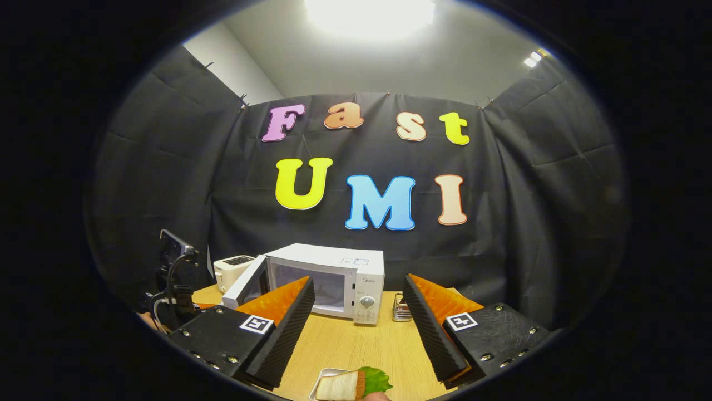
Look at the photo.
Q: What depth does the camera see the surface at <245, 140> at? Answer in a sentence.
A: The distance between the lens and the surface at <245, 140> is 97.4 cm.
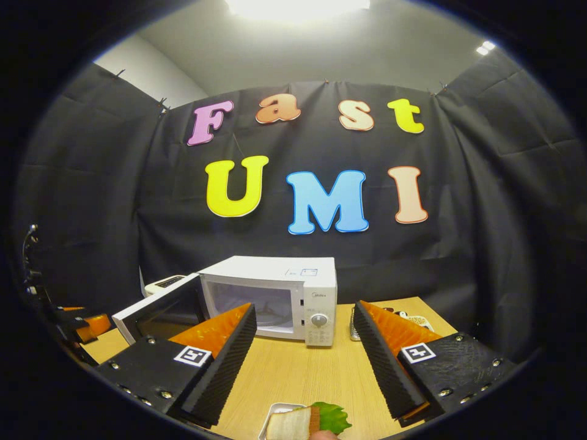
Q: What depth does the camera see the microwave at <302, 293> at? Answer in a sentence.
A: The distance between the lens and the microwave at <302, 293> is 46.2 cm.
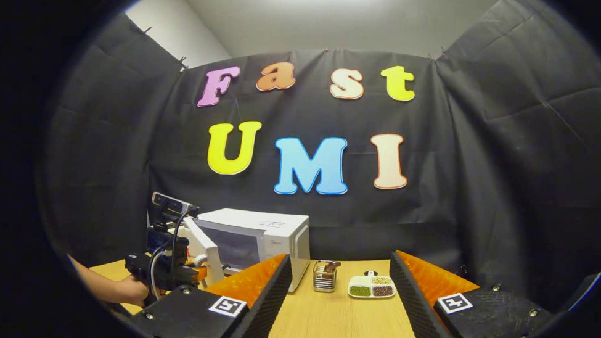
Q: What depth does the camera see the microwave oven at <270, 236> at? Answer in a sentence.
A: The distance between the lens and the microwave oven at <270, 236> is 53.7 cm.
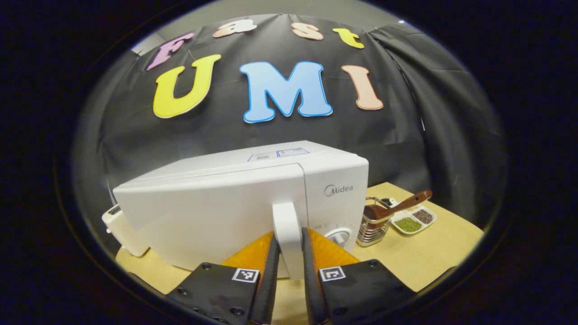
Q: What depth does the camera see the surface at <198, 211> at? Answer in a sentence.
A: The distance between the lens and the surface at <198, 211> is 12.7 cm.
